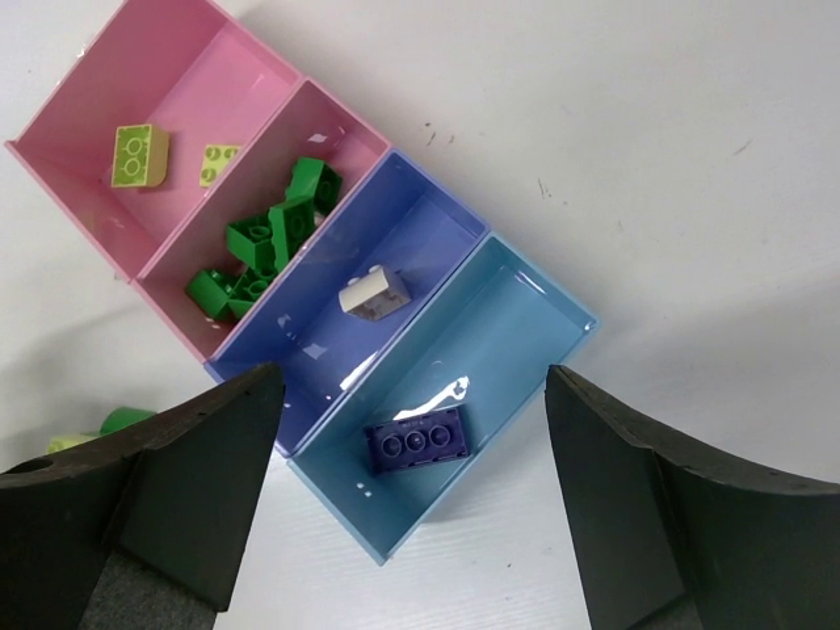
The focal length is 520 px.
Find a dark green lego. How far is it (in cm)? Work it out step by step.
Position in the image: (316, 183)
Edges: (293, 175), (338, 194)
Apparent span = √((338 - 293)² + (194 - 175)²) = 49 px
Actual span ≈ 3.3 cm
Depth = focal length · actual span / apparent span = 520 · 3.3 / 49 = 35.0 cm
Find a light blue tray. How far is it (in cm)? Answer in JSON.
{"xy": [482, 344], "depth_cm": 33.1}
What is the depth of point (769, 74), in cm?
31.6
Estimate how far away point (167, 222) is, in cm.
39.3
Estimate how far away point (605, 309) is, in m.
0.321
